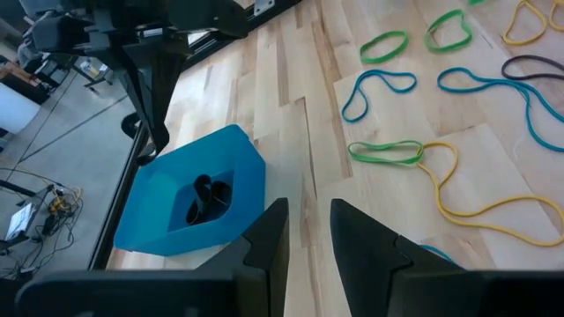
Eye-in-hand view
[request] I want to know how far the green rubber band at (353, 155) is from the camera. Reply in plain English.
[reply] Around 314 millimetres.
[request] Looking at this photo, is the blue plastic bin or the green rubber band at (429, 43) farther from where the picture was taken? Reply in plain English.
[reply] It's the blue plastic bin.
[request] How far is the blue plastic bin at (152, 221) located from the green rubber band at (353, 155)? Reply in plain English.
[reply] It's about 287 millimetres.
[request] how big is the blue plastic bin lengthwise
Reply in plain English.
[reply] I'd guess 202 millimetres.
